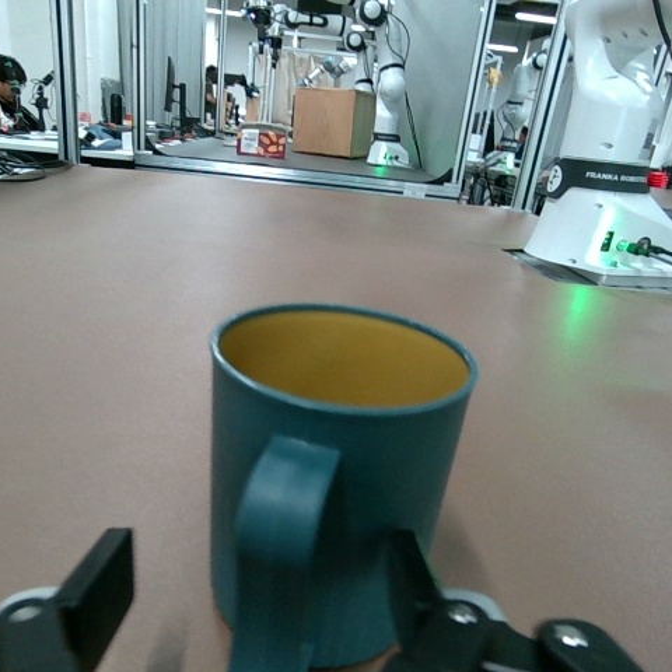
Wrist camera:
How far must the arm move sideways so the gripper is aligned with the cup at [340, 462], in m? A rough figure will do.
right by 0.02

